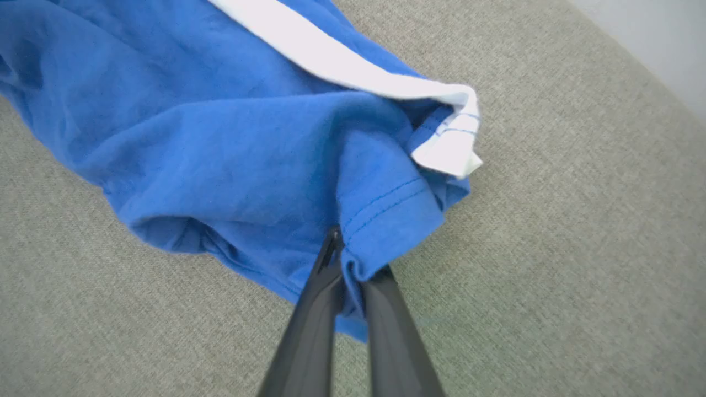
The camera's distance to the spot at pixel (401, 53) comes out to 156 mm.
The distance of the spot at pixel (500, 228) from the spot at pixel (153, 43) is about 201 mm.
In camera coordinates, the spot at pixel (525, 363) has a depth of 124 mm.
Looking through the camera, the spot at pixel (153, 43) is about 135 mm away.
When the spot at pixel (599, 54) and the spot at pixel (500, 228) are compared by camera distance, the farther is the spot at pixel (599, 54).
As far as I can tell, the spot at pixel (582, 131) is 150 mm from the camera.
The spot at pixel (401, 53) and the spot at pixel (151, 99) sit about 134 mm from each other.
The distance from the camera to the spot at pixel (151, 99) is 130 mm.
